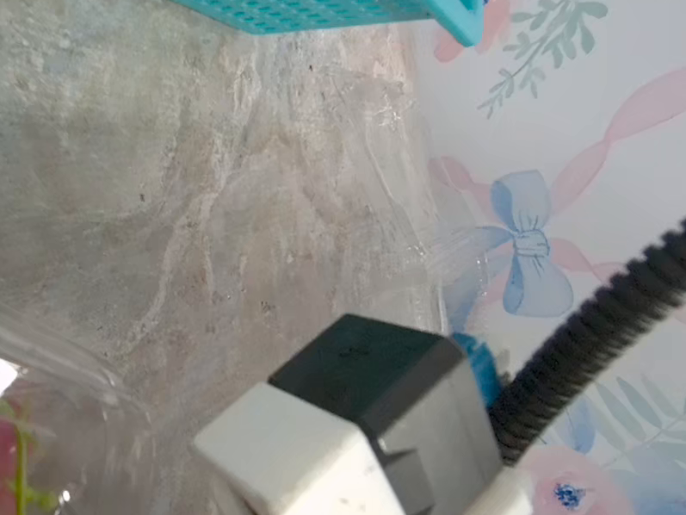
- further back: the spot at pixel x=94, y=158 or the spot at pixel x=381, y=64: the spot at pixel x=381, y=64
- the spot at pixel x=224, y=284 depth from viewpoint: 10.8 inches
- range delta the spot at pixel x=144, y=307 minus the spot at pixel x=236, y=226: -2.8 inches
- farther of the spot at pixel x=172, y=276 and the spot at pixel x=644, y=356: the spot at pixel x=644, y=356
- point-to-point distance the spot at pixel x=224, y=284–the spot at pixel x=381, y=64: 12.3 inches
